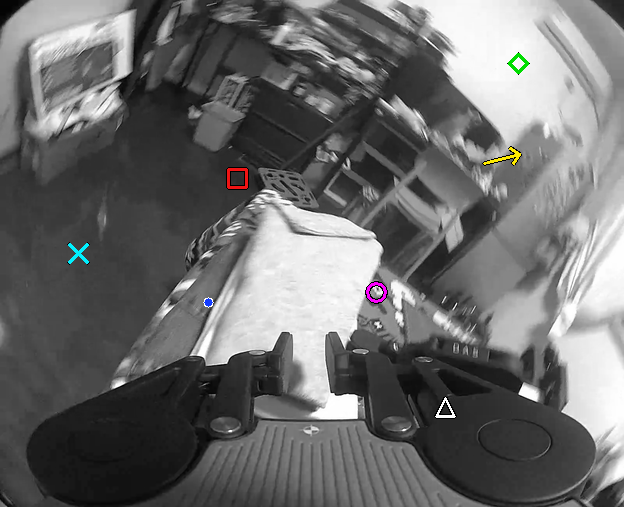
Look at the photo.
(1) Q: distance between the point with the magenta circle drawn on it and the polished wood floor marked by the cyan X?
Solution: They're about 86.1 centimetres apart.
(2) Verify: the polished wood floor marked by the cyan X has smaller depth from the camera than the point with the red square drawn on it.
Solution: yes
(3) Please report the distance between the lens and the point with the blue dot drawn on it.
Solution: Roughly 25.7 centimetres from the viewpoint.
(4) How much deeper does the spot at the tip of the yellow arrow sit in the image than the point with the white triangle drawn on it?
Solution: Estimated 145.5 centimetres.
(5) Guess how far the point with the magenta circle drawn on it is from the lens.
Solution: Depth: 49.9 centimetres.
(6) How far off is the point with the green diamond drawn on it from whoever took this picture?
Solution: That's 123.2 centimetres.
